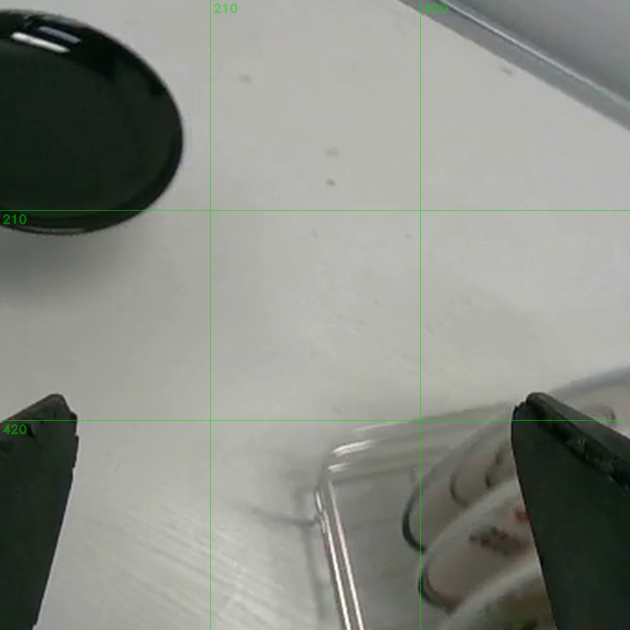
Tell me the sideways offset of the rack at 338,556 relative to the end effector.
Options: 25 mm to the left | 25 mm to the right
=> 25 mm to the right
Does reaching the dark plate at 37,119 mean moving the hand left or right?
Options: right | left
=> left
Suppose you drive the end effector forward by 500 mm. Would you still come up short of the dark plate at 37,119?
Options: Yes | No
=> No
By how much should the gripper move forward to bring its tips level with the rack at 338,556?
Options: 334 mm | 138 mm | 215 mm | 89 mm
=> 89 mm
